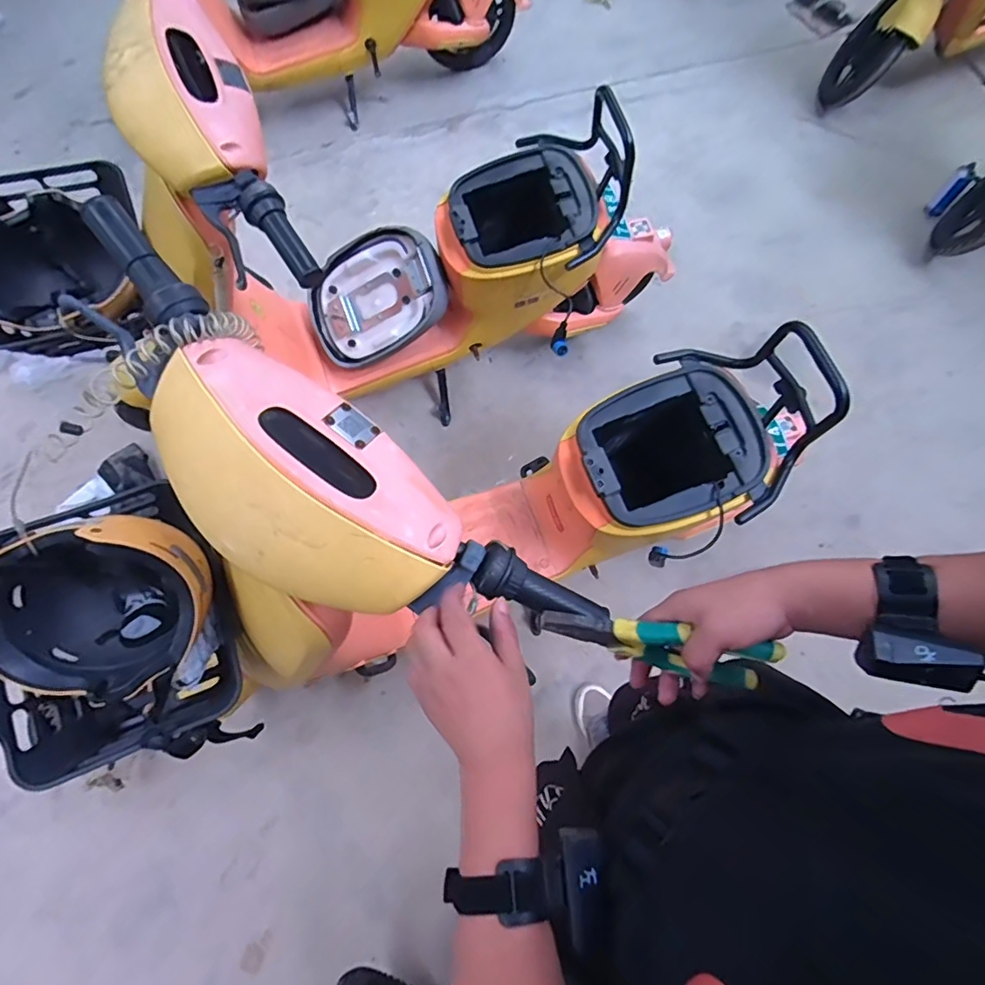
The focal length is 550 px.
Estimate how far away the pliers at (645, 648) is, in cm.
49.6
